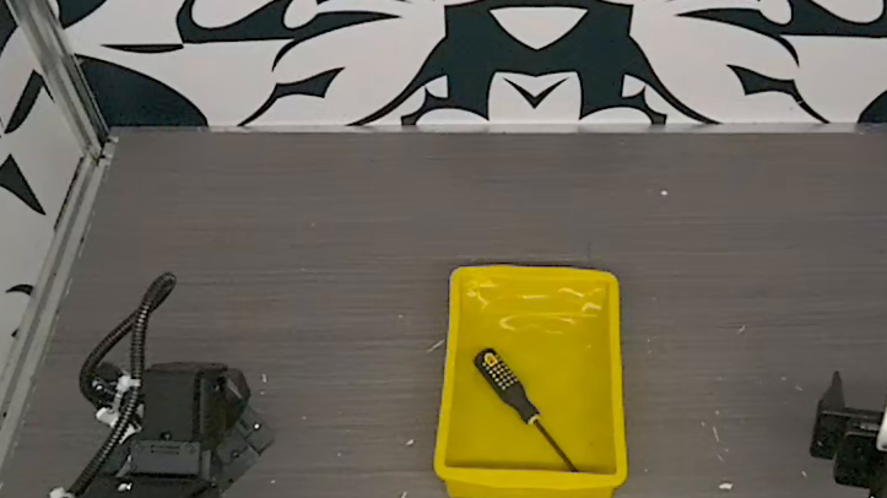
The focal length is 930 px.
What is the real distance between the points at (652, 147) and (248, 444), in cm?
69.1
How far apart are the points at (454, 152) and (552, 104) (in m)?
0.148
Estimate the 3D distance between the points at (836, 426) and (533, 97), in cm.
62.9
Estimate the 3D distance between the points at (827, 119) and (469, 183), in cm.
50.0
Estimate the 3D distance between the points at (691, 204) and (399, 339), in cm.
41.7
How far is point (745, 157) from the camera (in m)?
1.234
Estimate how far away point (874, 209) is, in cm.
119.8
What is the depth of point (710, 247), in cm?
111.4
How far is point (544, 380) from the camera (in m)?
0.990
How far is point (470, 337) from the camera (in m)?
1.035
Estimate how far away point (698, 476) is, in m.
0.930
